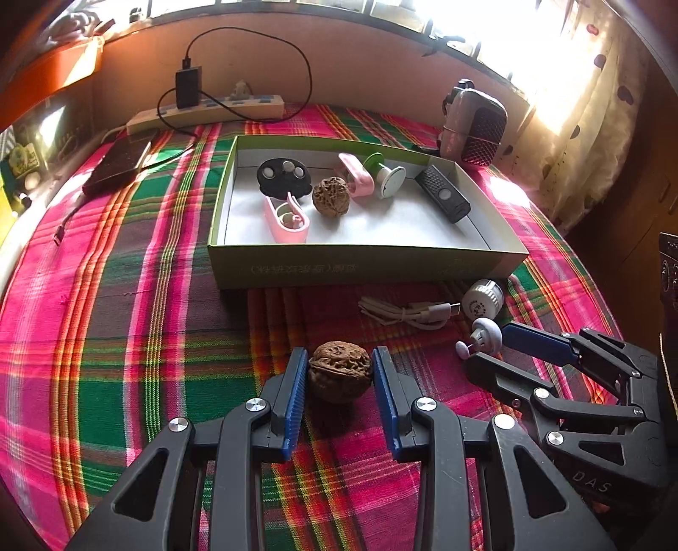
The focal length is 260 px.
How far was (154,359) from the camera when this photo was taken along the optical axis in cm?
10.9

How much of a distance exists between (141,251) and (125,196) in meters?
0.090

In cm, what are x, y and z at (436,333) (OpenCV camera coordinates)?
(6.2, 2.9, 15.6)

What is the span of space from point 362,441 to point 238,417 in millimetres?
68

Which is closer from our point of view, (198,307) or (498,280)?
(198,307)

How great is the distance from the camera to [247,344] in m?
0.128

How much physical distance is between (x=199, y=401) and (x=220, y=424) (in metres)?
0.045

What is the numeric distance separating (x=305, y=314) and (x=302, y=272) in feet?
0.077

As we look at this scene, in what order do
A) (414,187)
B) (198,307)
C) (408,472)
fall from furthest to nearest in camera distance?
(414,187) > (198,307) > (408,472)

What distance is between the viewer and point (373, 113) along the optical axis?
1.476 feet

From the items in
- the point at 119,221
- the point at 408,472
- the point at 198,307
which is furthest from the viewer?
the point at 119,221

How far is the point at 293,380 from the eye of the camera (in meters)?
0.092

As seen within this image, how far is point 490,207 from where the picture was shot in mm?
221

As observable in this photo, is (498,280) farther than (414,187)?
No

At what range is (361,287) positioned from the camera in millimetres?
165

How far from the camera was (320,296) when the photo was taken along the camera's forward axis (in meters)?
0.155

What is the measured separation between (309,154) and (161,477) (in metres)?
0.256

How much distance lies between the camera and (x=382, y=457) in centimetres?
10.6

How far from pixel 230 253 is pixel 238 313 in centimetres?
3.6

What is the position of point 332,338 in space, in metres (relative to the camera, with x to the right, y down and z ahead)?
(-0.004, 0.027, 0.141)

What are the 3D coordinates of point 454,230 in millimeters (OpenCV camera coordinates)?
(112, -56, 230)

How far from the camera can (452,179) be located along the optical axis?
0.267 metres

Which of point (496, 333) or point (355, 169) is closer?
point (496, 333)
